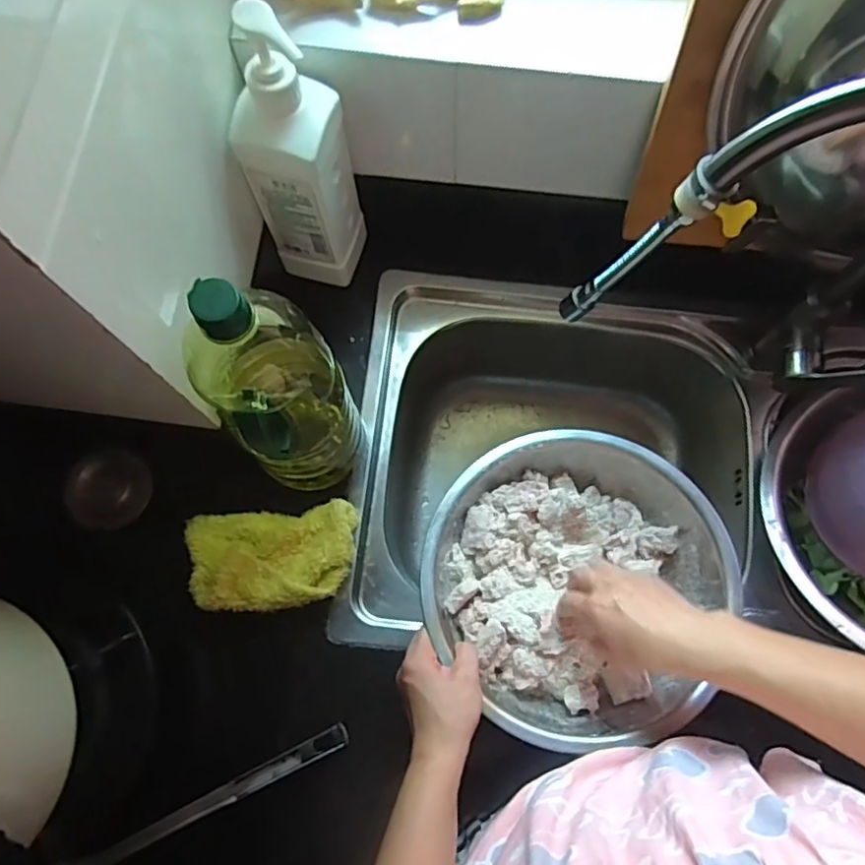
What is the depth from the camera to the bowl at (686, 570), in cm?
58.1
